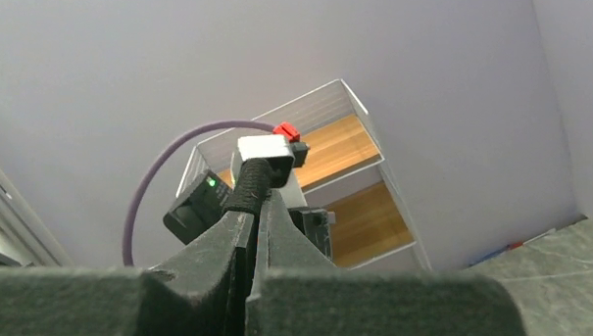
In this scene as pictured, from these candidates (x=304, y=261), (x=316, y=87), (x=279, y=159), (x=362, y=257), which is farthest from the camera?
(x=316, y=87)

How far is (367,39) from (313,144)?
0.682 feet

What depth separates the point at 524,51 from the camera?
2.526 ft

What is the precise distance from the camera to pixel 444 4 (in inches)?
28.51

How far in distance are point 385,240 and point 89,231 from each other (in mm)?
591

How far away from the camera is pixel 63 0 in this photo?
678 millimetres

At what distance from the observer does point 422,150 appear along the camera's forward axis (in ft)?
2.753

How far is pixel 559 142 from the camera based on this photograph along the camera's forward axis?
0.853m

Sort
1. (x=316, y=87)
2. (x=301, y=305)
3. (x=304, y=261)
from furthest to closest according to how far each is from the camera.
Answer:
(x=316, y=87), (x=304, y=261), (x=301, y=305)

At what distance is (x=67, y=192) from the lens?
0.823 m

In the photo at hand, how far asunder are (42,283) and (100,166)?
2.798ft

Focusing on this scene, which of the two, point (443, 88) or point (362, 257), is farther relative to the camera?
point (443, 88)

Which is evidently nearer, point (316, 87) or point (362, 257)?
point (362, 257)

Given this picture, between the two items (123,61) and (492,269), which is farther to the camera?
(492,269)

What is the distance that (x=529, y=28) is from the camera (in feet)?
2.470

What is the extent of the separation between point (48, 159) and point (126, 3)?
1.112 feet

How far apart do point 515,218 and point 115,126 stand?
2.729ft

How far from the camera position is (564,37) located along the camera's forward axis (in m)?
0.704

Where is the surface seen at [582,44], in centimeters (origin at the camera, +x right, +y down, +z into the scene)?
(44.9, -19.5, 67.0)

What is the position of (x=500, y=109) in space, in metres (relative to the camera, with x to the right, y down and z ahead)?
(0.386, -0.113, 0.814)

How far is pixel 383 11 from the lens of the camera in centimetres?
72.2

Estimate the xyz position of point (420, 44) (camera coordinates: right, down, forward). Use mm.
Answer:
(221, -220, 751)

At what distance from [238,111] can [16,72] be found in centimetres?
40.1
